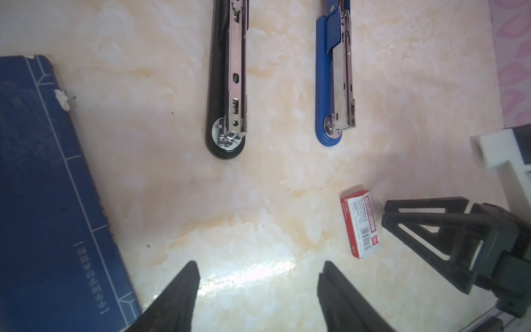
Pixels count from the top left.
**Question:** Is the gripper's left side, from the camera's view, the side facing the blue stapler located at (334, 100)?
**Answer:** no

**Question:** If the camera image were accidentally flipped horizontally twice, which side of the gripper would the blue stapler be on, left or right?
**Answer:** right

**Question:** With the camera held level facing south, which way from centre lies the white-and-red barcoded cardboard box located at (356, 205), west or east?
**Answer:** west

